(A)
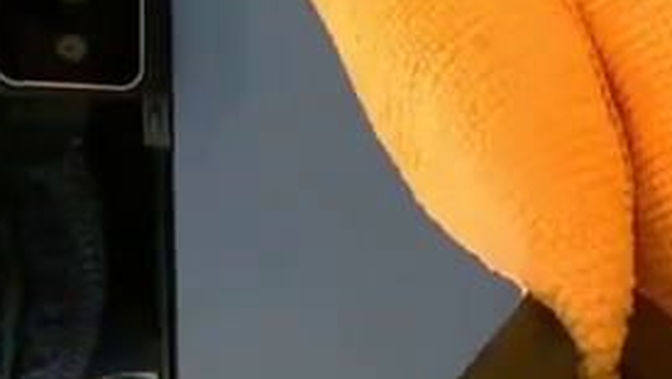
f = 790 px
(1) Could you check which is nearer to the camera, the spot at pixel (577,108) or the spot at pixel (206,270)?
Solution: The spot at pixel (577,108)
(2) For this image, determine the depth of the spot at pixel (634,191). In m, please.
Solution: Approximately 0.103 metres
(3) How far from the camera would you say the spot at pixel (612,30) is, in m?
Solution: Approximately 0.107 metres
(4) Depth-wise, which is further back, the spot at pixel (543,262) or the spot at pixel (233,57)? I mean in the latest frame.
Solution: The spot at pixel (233,57)
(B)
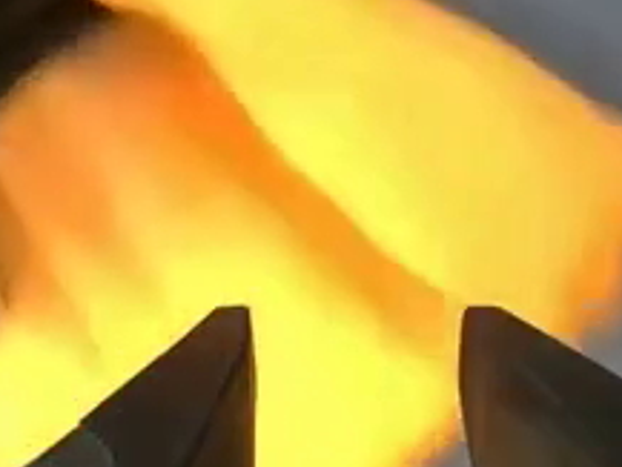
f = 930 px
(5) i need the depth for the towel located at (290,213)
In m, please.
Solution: Approximately 0.189 metres
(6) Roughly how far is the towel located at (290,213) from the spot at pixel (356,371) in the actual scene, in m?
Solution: Approximately 0.034 metres
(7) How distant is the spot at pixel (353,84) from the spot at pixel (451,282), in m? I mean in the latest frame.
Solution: Approximately 0.041 metres
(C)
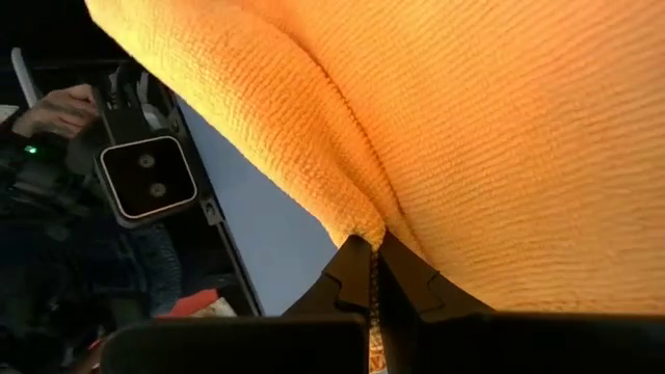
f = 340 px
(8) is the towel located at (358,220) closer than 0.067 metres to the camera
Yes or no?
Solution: No
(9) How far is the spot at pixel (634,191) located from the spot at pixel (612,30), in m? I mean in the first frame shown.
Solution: Approximately 0.023 metres
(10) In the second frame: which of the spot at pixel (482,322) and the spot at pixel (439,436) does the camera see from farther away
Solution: The spot at pixel (439,436)
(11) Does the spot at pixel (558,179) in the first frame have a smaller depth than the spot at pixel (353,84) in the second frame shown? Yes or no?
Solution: Yes
